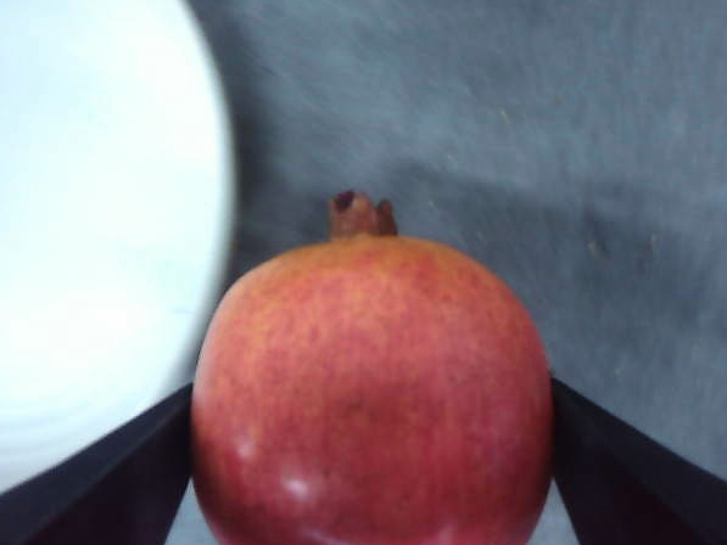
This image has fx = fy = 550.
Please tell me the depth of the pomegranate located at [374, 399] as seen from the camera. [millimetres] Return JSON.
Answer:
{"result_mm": 86}
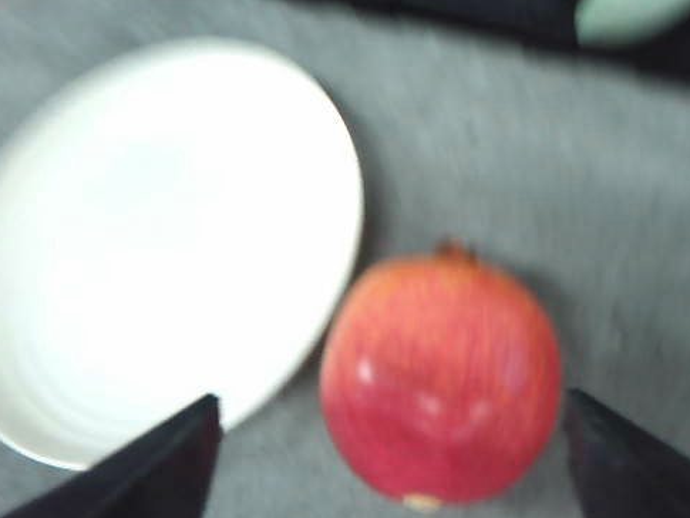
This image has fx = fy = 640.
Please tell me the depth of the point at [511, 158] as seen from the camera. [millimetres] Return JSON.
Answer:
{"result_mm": 275}
